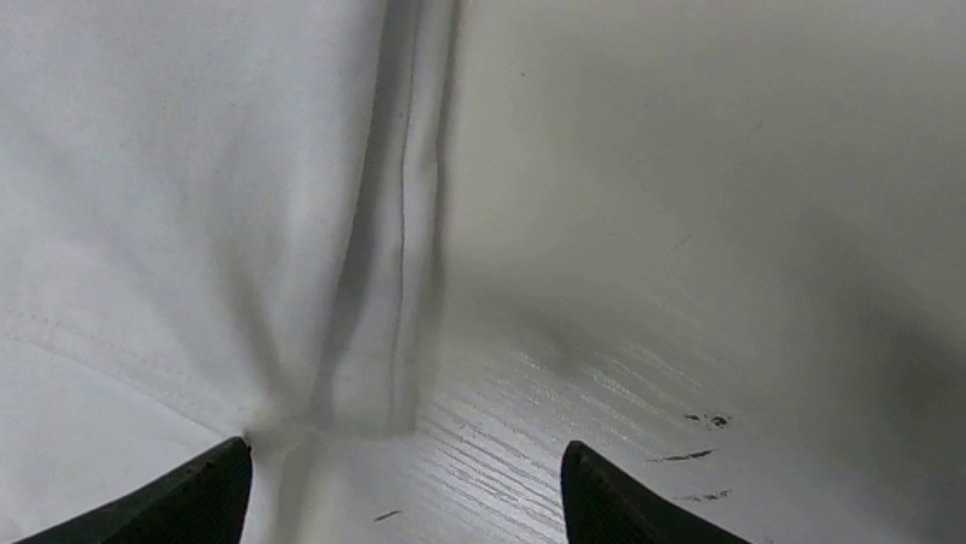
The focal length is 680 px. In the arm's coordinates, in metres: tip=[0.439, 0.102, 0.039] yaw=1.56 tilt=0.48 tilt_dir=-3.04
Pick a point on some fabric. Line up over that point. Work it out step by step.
Fabric: pixel (152, 173)
Where the gripper would land: (413, 405)
Error right in the image ≈ -0.056 m
Error up in the image ≈ 0.058 m
Image right, in the arm's axes = (cos(yaw), sin(yaw)) = (cos(1.56), sin(1.56)) = (0.011, 1.000)
Image up, in the arm's axes = (-sin(yaw), cos(yaw)) = (-1.000, 0.011)
Move = error right × image right + error up × image up = -0.056 × (0.011, 1.000) + 0.058 × (-1.000, 0.011) = (-0.059, -0.055) m
New position = tip + move = (0.439, 0.102) + (-0.059, -0.055) = (0.380, 0.047) m
Distance to move = √((-0.059)² + (-0.055)²) = 0.081 m
Lined up to begin with (within 0.02 m)? 0.081 ≥ 0.02, so no
